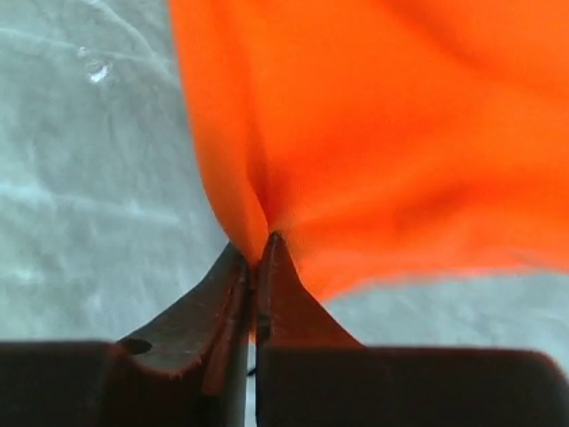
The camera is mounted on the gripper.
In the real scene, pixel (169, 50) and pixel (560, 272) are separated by 175 millimetres, point to point.
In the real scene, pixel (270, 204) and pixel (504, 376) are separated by 137 millimetres, point to point.
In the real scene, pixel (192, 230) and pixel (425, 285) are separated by 95 millimetres, point to point.
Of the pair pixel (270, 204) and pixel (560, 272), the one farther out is pixel (560, 272).
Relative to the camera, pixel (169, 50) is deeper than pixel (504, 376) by 113 millimetres.
